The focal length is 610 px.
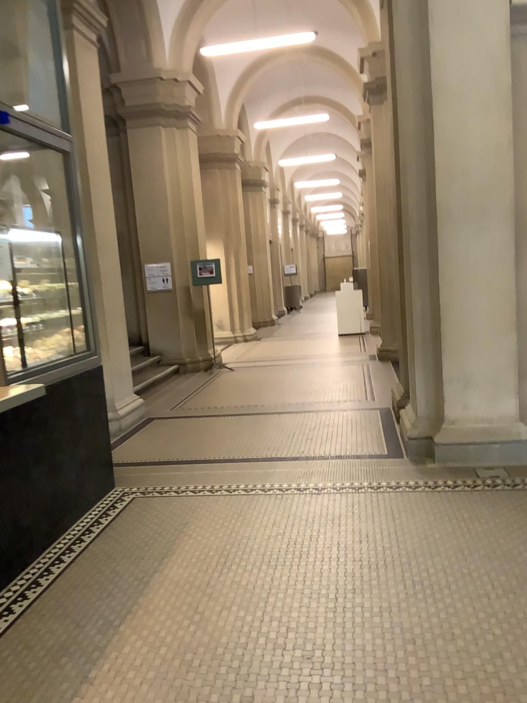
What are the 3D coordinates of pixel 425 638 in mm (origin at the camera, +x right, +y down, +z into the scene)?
(639, 1132, 2413)

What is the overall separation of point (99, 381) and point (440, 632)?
2.93 meters

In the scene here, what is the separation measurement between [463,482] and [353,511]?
2.86 feet

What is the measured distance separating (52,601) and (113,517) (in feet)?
3.33

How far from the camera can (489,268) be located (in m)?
4.40

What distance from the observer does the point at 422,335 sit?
4.58 metres

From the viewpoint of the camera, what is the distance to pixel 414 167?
14.8 feet

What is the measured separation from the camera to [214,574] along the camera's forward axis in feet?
10.0

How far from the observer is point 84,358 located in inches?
168

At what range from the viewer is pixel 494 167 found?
14.1 feet

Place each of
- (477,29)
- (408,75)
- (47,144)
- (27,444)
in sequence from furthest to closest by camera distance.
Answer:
(408,75), (477,29), (47,144), (27,444)

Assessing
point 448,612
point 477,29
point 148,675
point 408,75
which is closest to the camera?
point 148,675

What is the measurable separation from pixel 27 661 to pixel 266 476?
231cm

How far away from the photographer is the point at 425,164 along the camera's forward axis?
4442 millimetres

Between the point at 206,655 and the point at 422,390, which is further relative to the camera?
the point at 422,390

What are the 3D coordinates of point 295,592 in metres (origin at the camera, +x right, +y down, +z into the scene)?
(0.15, 1.12, 2.84)

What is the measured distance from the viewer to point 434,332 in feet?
14.9

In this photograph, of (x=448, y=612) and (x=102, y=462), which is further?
(x=102, y=462)

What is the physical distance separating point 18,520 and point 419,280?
3103 mm

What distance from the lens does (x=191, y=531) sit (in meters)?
3.62

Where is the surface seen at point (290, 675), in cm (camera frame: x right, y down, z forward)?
(10, 119, 225)

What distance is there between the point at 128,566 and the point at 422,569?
1.51 metres

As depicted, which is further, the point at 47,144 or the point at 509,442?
the point at 509,442
